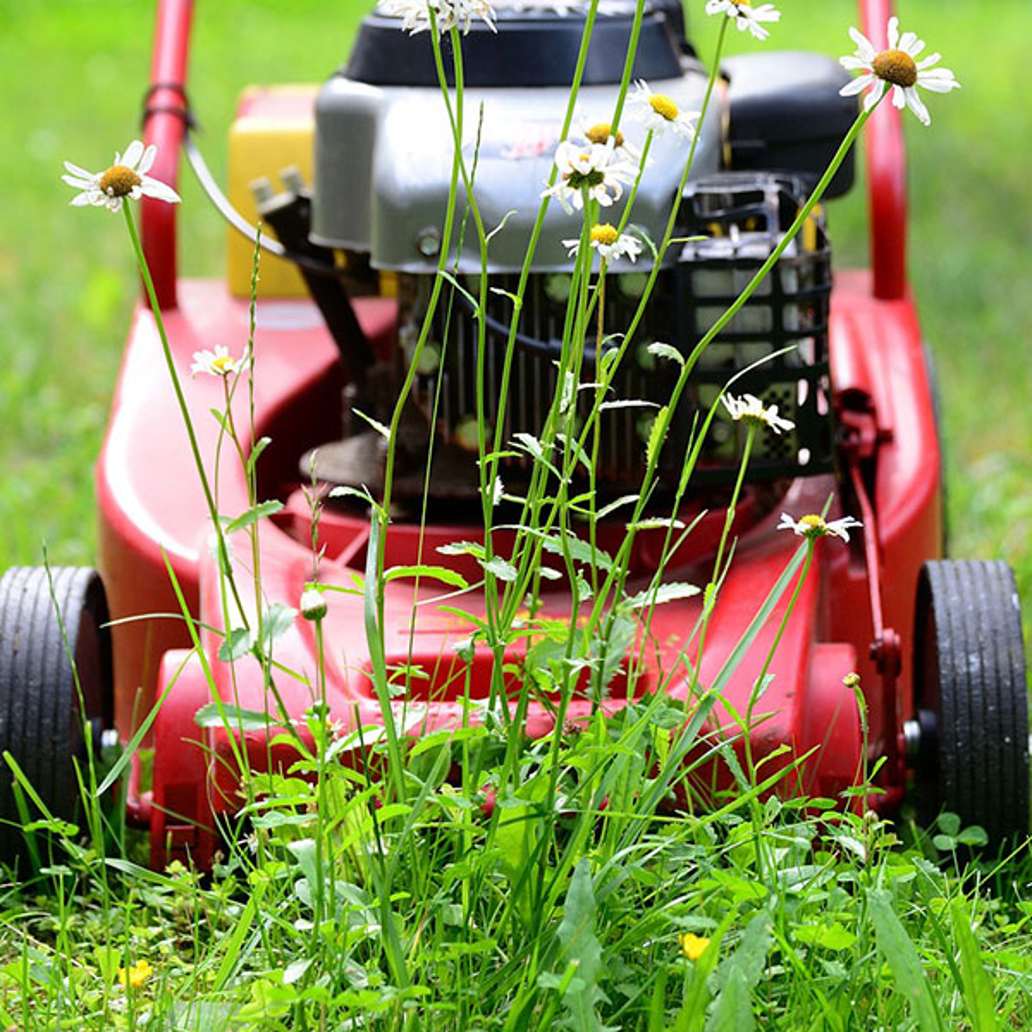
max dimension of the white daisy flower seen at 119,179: 4 cm
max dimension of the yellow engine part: 14 cm
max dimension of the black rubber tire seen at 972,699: 15 cm
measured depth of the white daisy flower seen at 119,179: 122 cm
